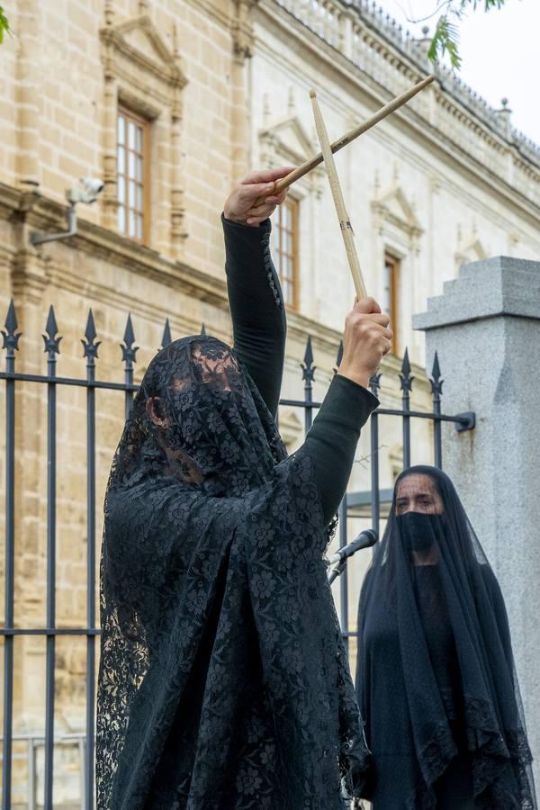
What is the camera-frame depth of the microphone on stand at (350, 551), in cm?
456.2
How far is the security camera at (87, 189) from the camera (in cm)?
1483.6
